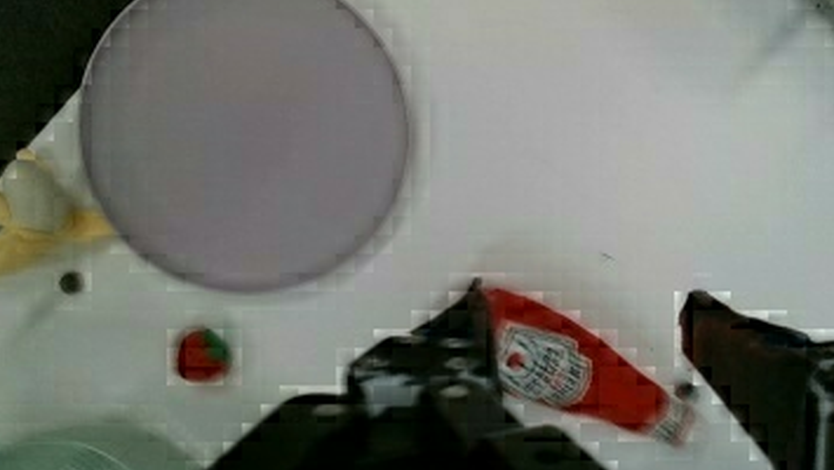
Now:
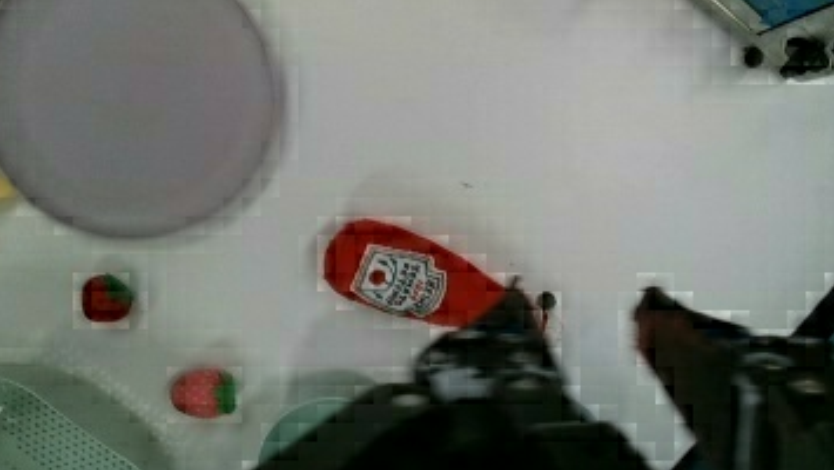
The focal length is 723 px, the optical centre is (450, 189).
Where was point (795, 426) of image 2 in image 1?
on the gripper
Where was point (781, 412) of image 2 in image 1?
on the gripper
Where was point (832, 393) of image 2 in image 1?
on the gripper
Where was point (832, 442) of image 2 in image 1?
on the gripper
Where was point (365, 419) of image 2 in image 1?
on the gripper
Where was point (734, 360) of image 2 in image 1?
on the gripper
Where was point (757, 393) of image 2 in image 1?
on the gripper
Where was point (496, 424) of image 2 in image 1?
on the gripper
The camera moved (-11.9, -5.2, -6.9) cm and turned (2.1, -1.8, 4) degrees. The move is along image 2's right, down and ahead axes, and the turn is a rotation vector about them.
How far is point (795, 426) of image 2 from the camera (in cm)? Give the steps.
Same point in image 1: it moves with the camera, so can't triangulate
Estimated depth: about 11.3 cm
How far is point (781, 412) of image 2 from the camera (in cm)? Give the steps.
Same point in image 1: it moves with the camera, so can't triangulate
Estimated depth: about 11.8 cm
